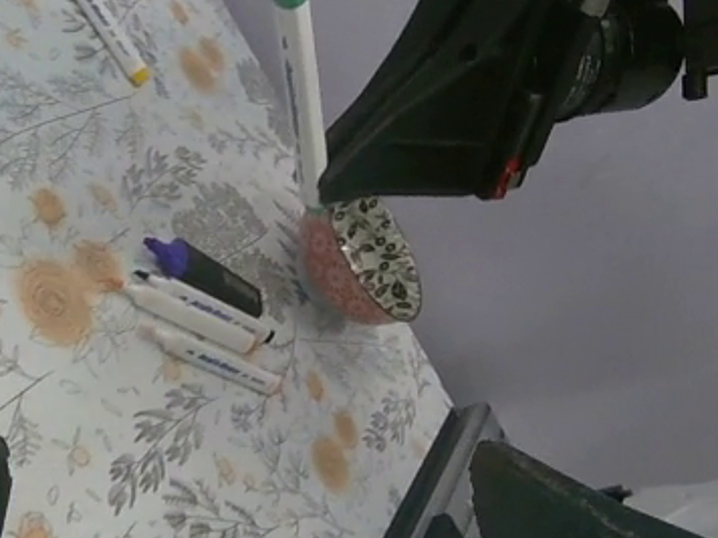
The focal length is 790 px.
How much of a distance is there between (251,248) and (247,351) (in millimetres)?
94

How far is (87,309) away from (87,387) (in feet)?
0.144

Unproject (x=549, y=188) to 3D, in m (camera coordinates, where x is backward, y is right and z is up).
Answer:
(-0.707, 0.158, 0.066)

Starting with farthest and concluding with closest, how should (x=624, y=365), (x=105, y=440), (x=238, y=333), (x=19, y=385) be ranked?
(x=624, y=365), (x=238, y=333), (x=105, y=440), (x=19, y=385)

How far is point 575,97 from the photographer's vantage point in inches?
15.03

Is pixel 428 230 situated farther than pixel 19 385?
Yes

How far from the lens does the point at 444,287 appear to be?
756mm

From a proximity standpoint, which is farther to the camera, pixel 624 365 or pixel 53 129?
pixel 624 365

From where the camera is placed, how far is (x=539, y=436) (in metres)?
0.770

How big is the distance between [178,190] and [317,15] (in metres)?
0.289

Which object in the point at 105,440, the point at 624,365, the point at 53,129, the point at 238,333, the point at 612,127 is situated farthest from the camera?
the point at 624,365

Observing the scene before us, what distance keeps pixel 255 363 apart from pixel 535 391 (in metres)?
0.360

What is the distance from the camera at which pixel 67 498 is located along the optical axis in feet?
1.042

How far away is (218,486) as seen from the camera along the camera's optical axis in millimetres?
404

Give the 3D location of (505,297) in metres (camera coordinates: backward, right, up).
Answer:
(-0.742, 0.130, -0.027)

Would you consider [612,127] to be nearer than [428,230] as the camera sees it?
Yes

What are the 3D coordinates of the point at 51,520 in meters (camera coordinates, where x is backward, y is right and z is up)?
(-0.305, -0.127, -0.104)

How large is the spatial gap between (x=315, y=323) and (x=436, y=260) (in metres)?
0.210

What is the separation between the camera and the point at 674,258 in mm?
693

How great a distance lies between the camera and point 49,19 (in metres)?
0.467

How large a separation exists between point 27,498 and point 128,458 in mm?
63

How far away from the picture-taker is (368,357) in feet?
2.029

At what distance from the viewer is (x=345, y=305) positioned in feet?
1.812
